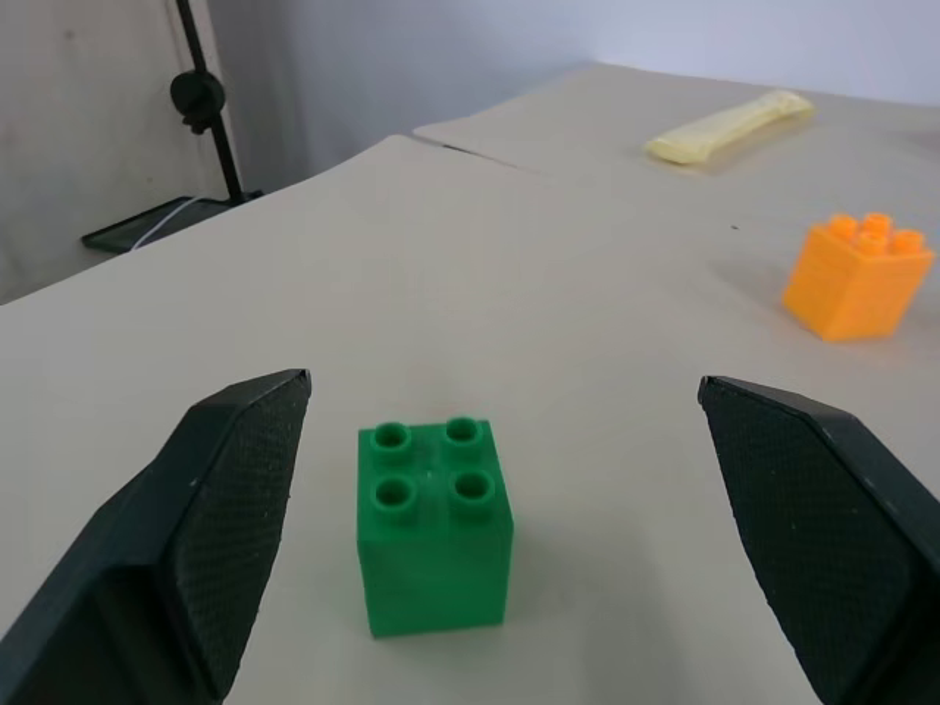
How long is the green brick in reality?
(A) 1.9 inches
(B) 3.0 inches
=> (A)
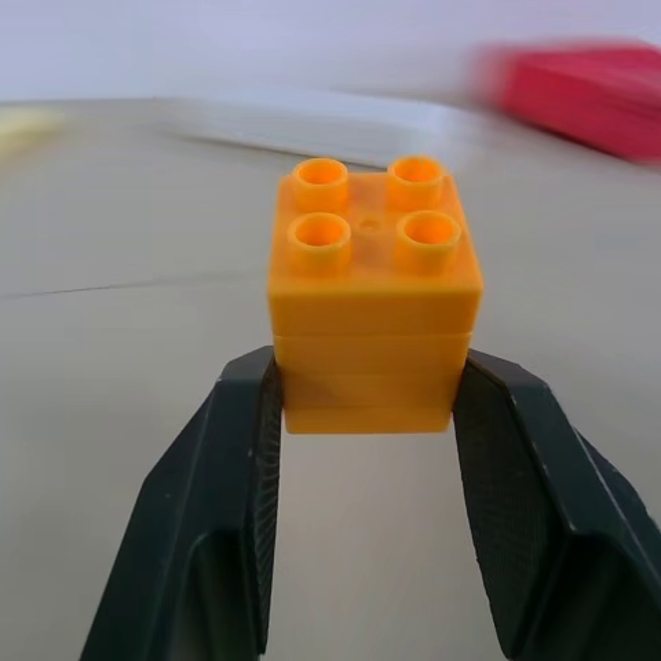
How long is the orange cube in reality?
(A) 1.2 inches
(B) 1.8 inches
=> (B)
